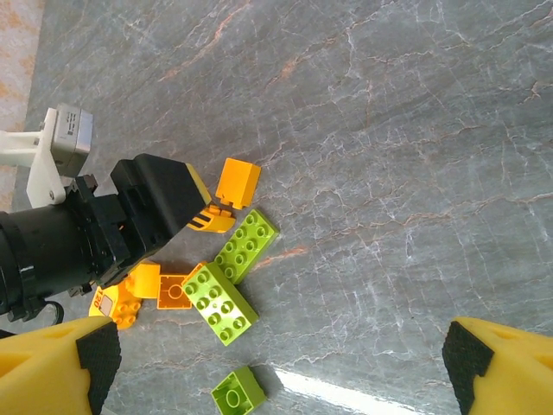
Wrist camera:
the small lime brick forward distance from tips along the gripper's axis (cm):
10.5
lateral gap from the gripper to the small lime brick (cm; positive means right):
-3.4
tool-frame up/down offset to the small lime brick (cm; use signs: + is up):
-18.1
